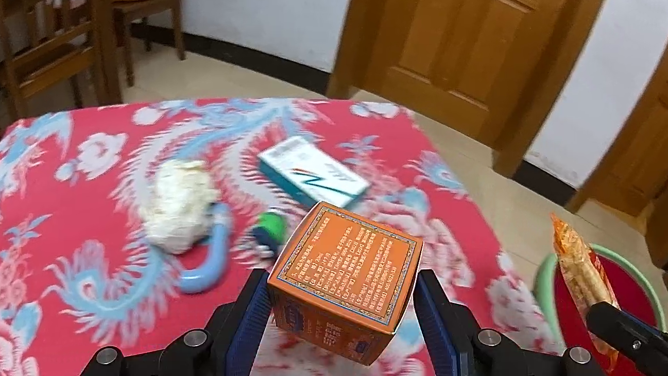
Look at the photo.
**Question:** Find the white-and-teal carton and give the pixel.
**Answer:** (312, 171)

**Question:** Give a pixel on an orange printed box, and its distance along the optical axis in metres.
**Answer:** (348, 279), 0.11 metres

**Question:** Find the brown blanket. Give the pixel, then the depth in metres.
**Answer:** I can't see the brown blanket here.

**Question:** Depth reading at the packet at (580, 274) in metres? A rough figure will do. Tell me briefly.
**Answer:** I'd estimate 0.14 metres.

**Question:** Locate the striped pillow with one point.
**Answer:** I don't see the striped pillow anywhere in the frame.

